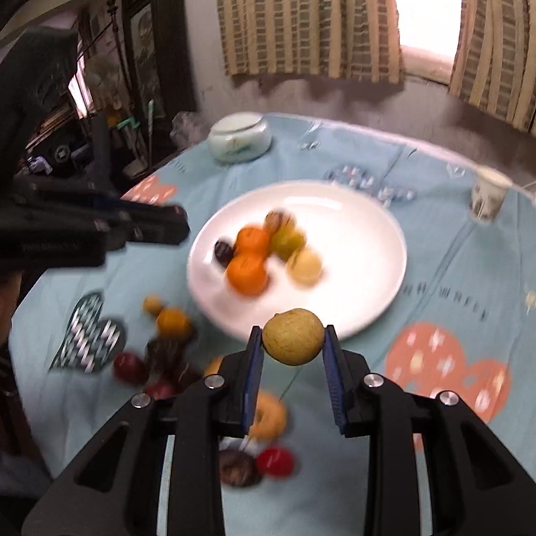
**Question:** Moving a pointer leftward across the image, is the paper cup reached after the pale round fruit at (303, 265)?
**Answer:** no

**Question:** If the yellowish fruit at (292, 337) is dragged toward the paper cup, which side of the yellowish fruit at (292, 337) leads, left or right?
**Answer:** right

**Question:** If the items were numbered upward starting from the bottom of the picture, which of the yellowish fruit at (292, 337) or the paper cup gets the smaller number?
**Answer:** the yellowish fruit

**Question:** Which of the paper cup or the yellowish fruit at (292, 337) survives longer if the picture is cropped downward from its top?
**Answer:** the yellowish fruit

